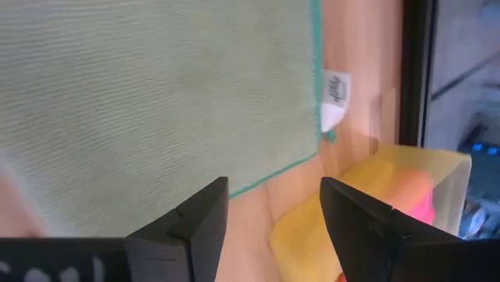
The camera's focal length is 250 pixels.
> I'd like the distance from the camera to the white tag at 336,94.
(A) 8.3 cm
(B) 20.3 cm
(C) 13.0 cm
B
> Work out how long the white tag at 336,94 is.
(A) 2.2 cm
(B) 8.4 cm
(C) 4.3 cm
C
